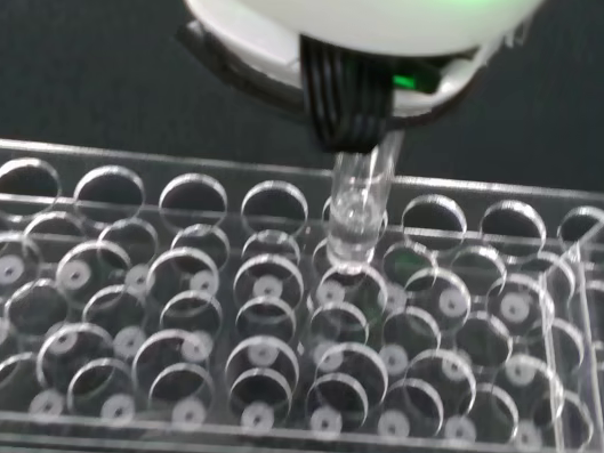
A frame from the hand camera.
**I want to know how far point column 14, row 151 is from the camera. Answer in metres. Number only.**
0.289

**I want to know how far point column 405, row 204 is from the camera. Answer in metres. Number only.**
0.294

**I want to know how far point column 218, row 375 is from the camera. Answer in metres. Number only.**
0.255

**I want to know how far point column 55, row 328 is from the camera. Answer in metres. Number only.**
0.258

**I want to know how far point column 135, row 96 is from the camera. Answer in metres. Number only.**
0.309

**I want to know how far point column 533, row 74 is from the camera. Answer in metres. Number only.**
0.334

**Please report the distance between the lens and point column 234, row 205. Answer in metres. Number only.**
0.286

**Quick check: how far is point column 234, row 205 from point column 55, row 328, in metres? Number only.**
0.083

